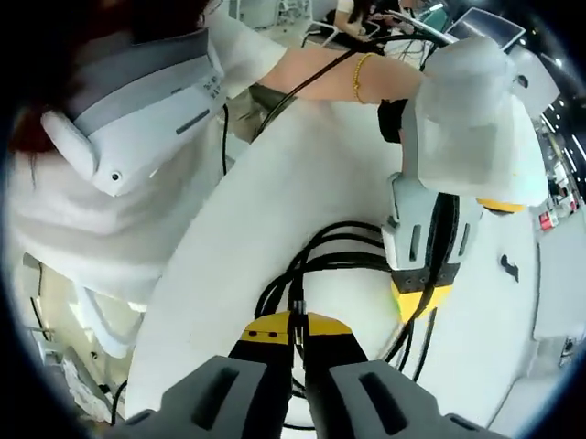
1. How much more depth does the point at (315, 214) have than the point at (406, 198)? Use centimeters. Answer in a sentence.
It's 6.9 cm deeper.
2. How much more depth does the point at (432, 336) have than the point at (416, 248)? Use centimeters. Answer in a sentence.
It's 3.1 cm deeper.
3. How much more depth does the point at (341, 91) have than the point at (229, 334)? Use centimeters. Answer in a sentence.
It's 6.0 cm deeper.
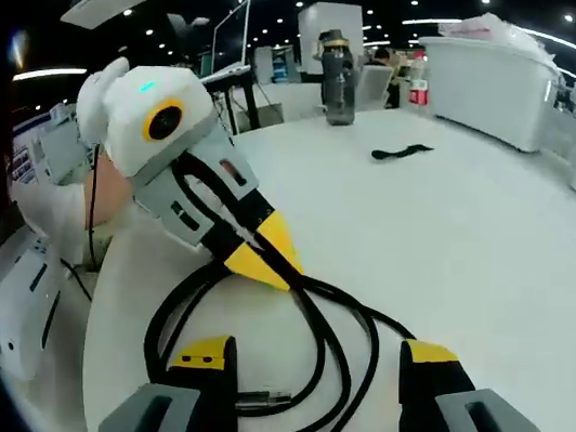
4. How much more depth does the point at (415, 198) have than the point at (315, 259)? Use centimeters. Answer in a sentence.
It's 4.8 cm deeper.
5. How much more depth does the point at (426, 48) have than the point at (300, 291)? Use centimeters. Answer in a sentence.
It's 31.0 cm deeper.
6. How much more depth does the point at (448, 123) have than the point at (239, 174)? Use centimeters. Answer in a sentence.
It's 35.8 cm deeper.
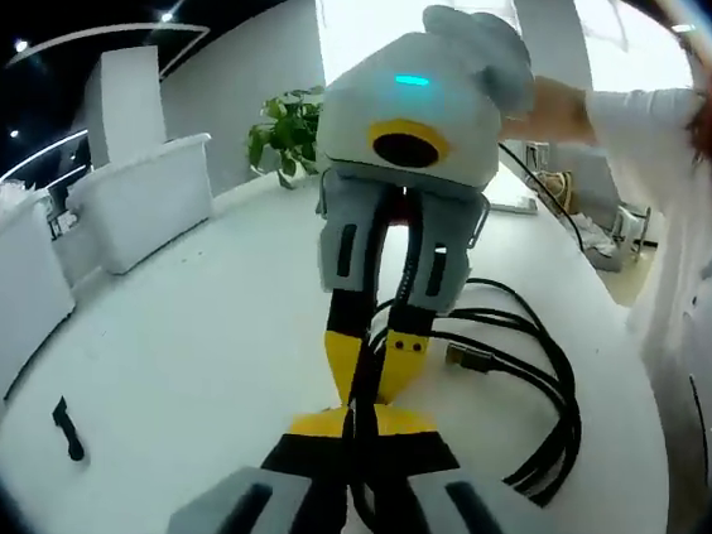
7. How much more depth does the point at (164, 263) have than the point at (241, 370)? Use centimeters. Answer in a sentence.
It's 25.2 cm deeper.
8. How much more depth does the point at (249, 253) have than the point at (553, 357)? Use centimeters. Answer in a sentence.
It's 24.4 cm deeper.
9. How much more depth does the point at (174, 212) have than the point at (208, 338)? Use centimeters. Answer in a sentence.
It's 33.5 cm deeper.
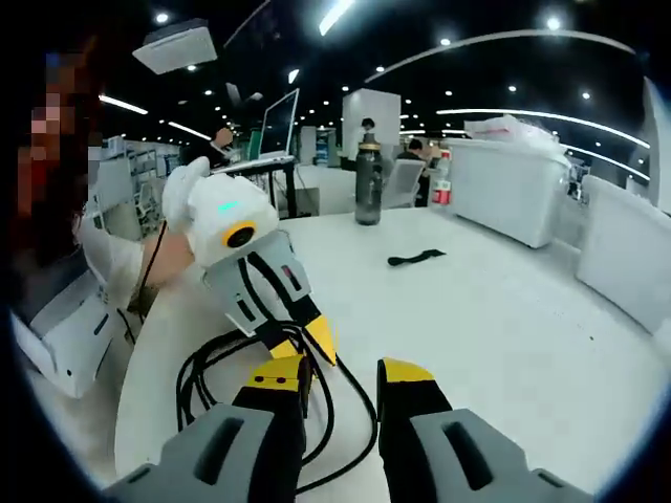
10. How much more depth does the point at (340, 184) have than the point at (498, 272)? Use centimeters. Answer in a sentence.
It's 168.3 cm deeper.
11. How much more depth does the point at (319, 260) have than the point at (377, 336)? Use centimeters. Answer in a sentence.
It's 17.1 cm deeper.
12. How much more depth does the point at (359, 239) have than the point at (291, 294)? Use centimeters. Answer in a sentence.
It's 31.3 cm deeper.
